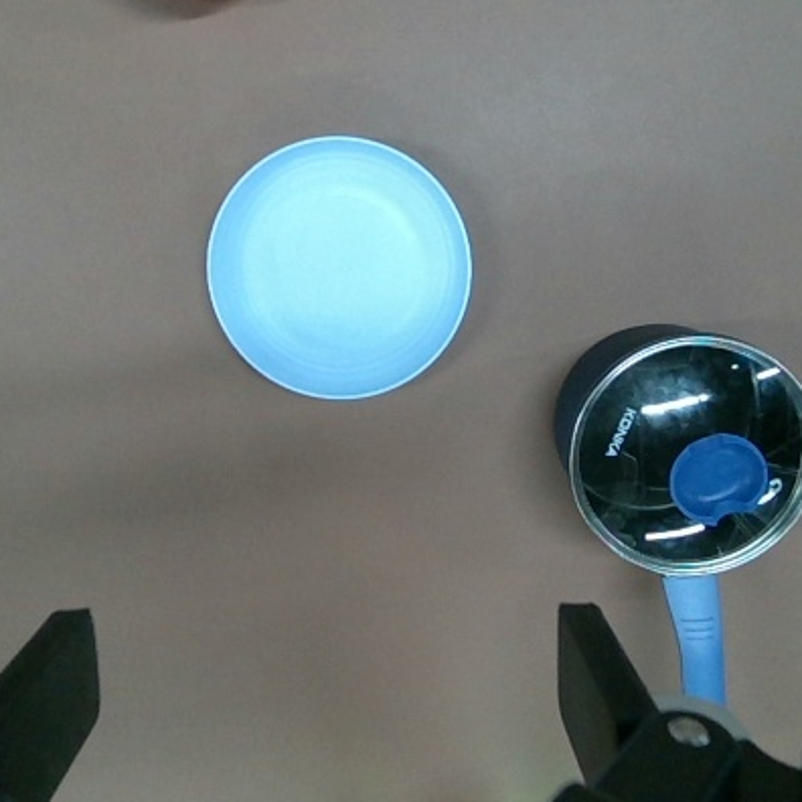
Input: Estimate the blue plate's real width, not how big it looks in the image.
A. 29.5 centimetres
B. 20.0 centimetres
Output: B
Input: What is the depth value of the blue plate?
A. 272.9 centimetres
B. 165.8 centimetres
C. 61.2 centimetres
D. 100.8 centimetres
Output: C
